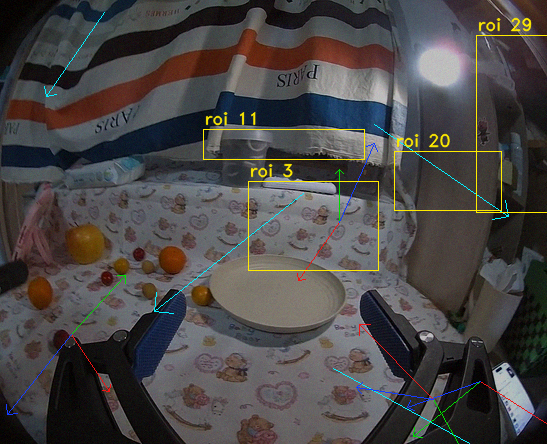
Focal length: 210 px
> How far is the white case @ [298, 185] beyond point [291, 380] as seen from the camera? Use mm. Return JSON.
{"estimate_mm": 225}
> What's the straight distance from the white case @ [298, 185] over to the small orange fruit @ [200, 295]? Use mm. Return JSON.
{"estimate_mm": 256}
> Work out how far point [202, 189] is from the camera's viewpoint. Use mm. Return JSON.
{"estimate_mm": 356}
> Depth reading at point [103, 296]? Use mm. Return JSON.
{"estimate_mm": 223}
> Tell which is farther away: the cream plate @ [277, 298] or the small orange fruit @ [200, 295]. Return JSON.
{"estimate": "cream plate"}
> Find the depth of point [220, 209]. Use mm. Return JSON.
{"estimate_mm": 369}
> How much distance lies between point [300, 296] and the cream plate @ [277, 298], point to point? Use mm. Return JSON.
{"estimate_mm": 35}
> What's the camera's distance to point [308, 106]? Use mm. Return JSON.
{"estimate_mm": 328}
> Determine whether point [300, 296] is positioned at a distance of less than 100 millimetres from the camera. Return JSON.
{"estimate": false}
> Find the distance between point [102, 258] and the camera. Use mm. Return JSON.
{"estimate_mm": 327}
